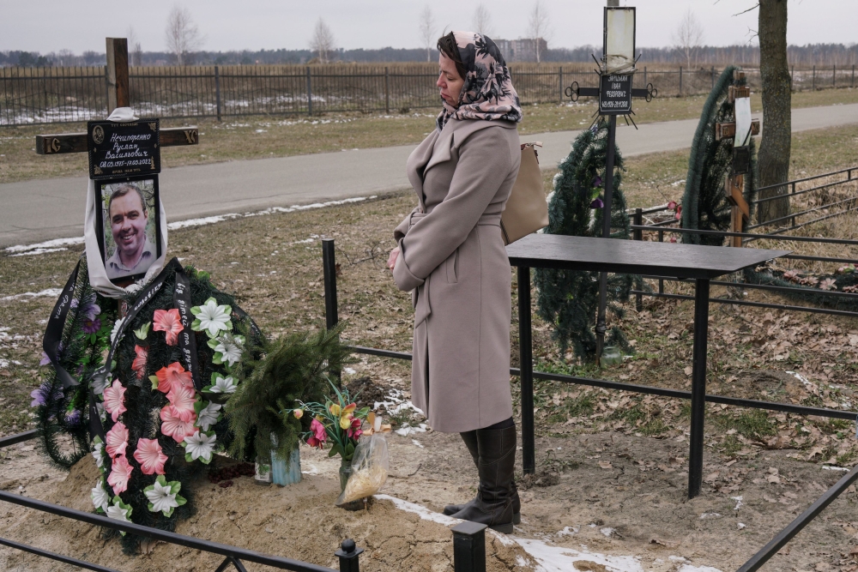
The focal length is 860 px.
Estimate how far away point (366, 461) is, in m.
3.215
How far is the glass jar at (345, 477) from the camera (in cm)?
322.7
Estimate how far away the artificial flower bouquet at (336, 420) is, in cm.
329.9
